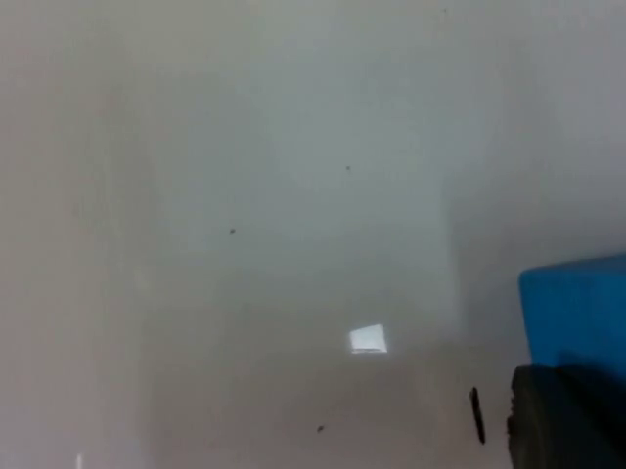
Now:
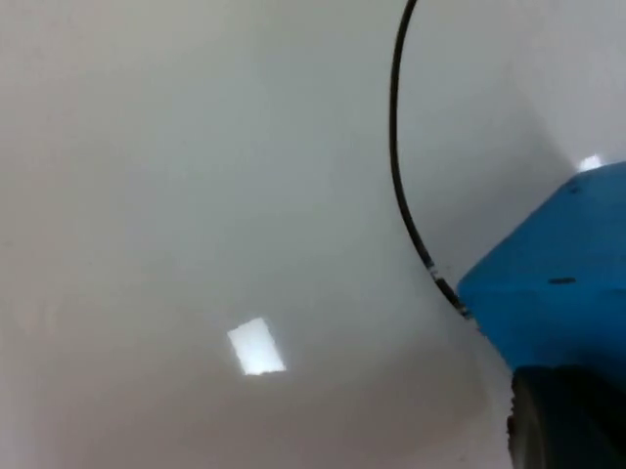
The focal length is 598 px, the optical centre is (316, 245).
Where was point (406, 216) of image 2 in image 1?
out of view
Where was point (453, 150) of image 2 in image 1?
out of view
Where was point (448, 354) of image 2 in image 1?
out of view
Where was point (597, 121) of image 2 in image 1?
out of view
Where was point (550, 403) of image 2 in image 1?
on the gripper
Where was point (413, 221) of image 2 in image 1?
out of view
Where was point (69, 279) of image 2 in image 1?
[604, 199]
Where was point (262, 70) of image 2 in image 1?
out of view
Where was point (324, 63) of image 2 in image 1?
out of view
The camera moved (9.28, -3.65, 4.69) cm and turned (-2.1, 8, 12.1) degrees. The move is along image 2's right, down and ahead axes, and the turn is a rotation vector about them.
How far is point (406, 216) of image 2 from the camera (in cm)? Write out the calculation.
Match in image 1: out of view, so can't triangulate
Depth by eye ≈ 14.1 cm
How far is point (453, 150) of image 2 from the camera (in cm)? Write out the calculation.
Match in image 1: out of view, so can't triangulate
Depth by eye ≈ 14.9 cm
